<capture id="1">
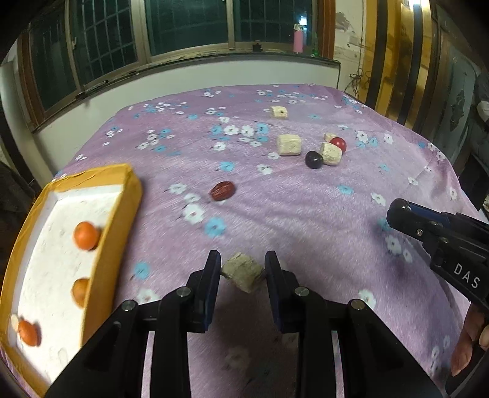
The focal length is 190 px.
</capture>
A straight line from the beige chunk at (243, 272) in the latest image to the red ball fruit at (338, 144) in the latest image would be twenty-four centimetres long.
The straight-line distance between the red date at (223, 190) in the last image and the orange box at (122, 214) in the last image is eleven centimetres.
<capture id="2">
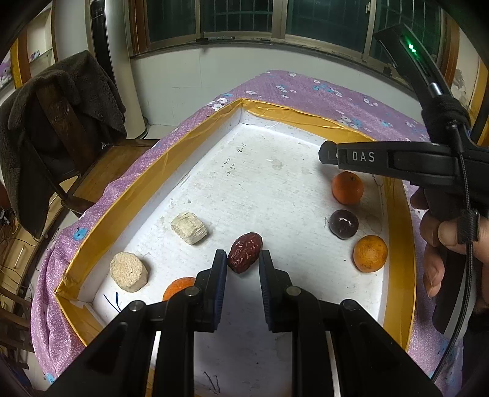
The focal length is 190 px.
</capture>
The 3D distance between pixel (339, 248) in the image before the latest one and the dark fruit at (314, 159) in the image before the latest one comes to twelve centimetres.
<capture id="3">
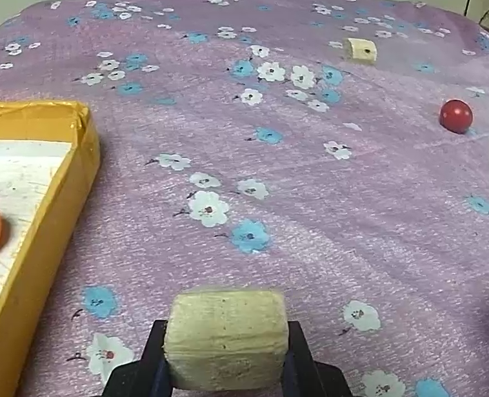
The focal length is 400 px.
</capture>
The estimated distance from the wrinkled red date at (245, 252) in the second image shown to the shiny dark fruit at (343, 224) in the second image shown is eight centimetres.
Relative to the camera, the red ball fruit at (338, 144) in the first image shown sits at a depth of twenty-four centimetres.
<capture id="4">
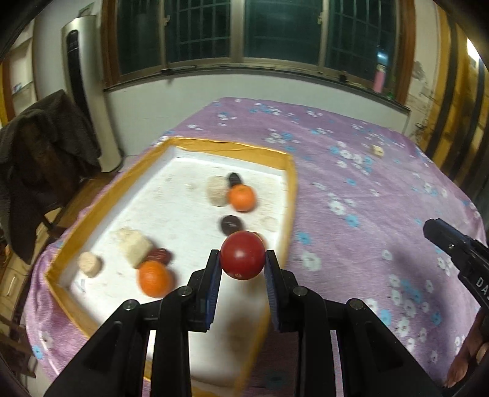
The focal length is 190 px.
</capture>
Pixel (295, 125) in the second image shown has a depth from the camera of twenty-three centimetres.
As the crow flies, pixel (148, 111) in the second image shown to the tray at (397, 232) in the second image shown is two hundred six centimetres.
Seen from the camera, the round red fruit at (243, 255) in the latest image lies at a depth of ten centimetres.
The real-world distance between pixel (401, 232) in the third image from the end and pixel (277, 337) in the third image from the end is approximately thirteen centimetres.
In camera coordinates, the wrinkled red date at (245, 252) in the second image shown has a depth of twelve centimetres.
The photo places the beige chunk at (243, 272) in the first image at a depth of eleven centimetres.
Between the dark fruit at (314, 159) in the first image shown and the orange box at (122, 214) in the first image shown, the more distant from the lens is the dark fruit.
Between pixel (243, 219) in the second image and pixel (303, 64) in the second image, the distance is one hundred twenty-three centimetres.
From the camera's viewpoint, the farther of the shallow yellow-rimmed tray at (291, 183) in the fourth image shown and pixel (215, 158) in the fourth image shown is pixel (215, 158) in the fourth image shown.
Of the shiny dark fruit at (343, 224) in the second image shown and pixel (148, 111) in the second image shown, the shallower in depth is the shiny dark fruit at (343, 224) in the second image shown.
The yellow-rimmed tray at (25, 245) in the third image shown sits fourteen centimetres from the camera.
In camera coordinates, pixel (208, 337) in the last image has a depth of thirteen centimetres.
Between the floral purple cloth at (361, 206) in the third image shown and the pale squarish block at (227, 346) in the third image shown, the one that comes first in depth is the pale squarish block.
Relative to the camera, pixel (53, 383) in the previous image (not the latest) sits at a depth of fourteen centimetres.
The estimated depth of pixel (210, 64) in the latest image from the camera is one hundred nine centimetres.
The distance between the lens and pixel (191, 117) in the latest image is forty-eight centimetres.
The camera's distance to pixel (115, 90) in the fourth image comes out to one hundred twenty-one centimetres.
